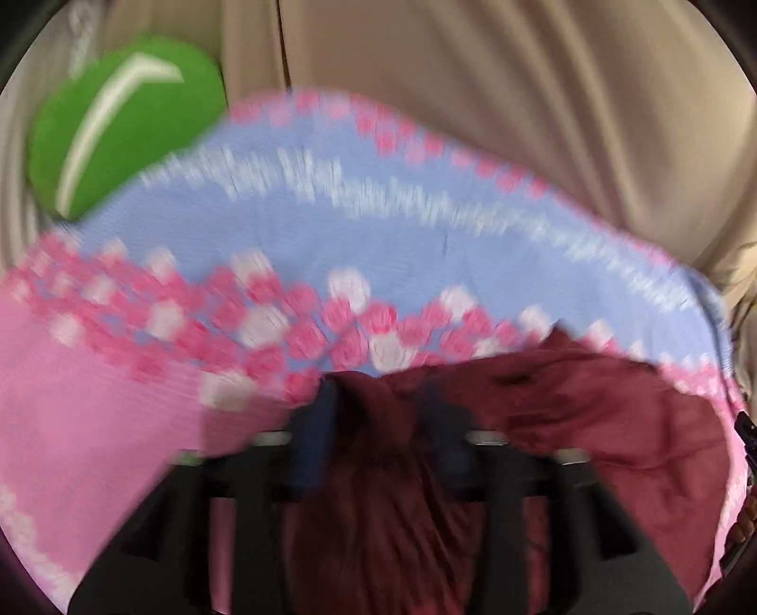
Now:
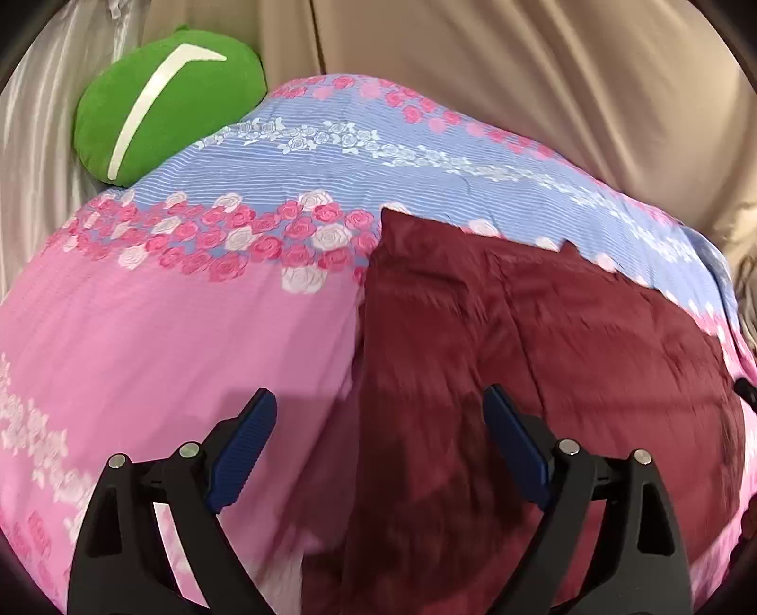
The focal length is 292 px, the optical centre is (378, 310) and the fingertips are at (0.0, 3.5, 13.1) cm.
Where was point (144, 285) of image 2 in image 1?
[72, 371]
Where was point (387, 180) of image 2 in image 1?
[344, 237]
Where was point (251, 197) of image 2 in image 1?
[185, 257]
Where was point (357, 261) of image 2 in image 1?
[291, 368]
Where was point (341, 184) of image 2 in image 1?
[286, 243]
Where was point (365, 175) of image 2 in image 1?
[318, 230]
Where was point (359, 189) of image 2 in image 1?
[307, 251]
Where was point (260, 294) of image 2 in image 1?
[178, 409]
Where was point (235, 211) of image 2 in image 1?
[166, 278]
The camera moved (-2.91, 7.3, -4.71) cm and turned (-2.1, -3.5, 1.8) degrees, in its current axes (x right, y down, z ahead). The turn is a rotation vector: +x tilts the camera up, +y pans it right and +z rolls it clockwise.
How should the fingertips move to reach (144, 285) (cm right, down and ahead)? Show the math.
Match in image 1: (72, 371)
Lens distortion: too large to triangulate
Estimated depth ≈ 19.5 cm
Right of the camera ≈ -20.6 cm
Down from the camera ≈ -2.2 cm
Offset = (right, down, depth) - fingertips = (-20.6, -2.2, 19.5) - (0.0, 3.5, 13.1) = (-20.6, -5.7, 6.4) cm
Would closing now pinch that exact spot? no
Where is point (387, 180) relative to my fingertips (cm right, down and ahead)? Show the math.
Match in image 1: (344, 237)
Lens distortion: too large to triangulate
Estimated depth ≈ 32.0 cm
Right of the camera ≈ 1.0 cm
Down from the camera ≈ -15.3 cm
Offset = (right, down, depth) - fingertips = (1.0, -15.3, 32.0) - (0.0, 3.5, 13.1) = (1.0, -18.8, 18.9) cm
Would closing now pinch that exact spot? no
